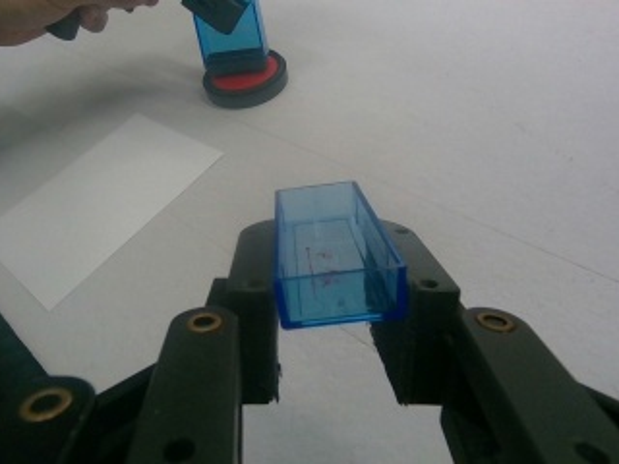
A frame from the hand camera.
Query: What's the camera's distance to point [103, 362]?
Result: ~20.7 centimeters
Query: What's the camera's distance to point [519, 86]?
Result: ~29.6 centimeters
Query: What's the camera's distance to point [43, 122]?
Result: ~35.1 centimeters
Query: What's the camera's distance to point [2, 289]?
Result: ~24.5 centimeters
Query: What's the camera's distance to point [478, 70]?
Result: ~31.3 centimeters
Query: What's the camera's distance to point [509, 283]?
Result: ~20.7 centimeters
